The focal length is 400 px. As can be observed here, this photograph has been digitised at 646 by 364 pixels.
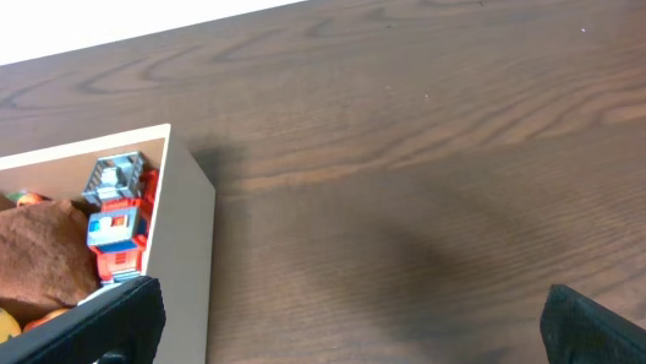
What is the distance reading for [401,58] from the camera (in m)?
0.48

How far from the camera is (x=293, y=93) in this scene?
480mm

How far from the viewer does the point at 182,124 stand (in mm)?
482

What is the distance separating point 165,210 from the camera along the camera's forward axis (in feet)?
0.97

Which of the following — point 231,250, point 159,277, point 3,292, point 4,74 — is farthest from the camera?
point 4,74

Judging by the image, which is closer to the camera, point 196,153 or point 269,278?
point 269,278

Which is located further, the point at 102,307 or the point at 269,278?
the point at 269,278

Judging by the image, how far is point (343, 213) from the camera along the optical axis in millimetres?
372

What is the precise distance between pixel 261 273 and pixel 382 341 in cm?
11.8

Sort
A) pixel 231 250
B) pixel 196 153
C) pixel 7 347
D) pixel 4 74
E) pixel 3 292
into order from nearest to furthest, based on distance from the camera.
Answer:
pixel 7 347
pixel 3 292
pixel 231 250
pixel 196 153
pixel 4 74

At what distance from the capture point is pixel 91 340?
2.97 inches

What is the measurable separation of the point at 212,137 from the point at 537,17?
436 millimetres

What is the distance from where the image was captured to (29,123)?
0.53m

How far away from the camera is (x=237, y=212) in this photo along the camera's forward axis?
39.5 cm

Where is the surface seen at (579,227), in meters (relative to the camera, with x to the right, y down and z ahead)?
(0.217, 0.038, 0.323)

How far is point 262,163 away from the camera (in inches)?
16.73

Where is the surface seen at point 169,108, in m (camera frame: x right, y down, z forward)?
(-0.190, -0.092, 0.502)

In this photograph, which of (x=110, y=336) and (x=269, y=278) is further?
(x=269, y=278)

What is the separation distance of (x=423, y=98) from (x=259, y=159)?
0.19m

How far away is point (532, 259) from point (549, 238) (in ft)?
0.08

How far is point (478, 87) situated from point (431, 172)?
0.433 feet

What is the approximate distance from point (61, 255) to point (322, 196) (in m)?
0.22

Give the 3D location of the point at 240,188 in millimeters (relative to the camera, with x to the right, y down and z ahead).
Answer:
(-83, 6, 412)
